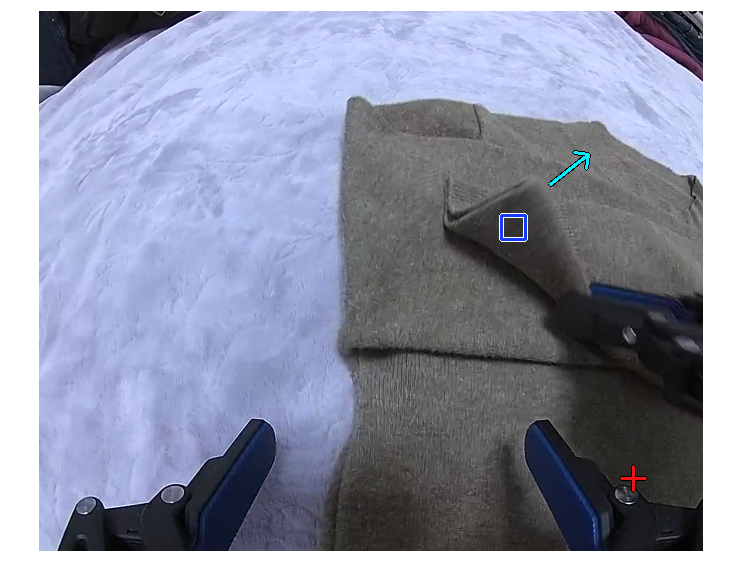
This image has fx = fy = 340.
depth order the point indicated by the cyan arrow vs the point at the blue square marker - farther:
the point indicated by the cyan arrow
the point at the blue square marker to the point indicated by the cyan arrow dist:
143 millimetres
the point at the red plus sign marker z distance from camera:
108 millimetres
